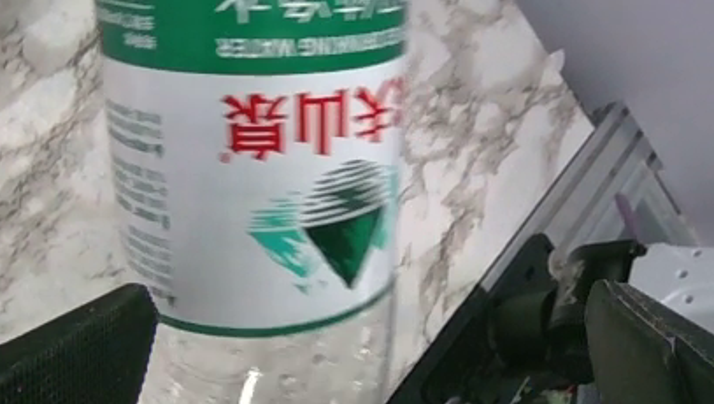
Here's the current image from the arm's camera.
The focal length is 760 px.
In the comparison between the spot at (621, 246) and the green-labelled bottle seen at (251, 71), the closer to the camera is the green-labelled bottle seen at (251, 71).
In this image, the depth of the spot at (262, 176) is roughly 13.9 centimeters.
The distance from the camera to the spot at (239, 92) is 13.4 centimeters.
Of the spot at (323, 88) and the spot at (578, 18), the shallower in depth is the spot at (323, 88).
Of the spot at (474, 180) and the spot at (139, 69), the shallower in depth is the spot at (139, 69).
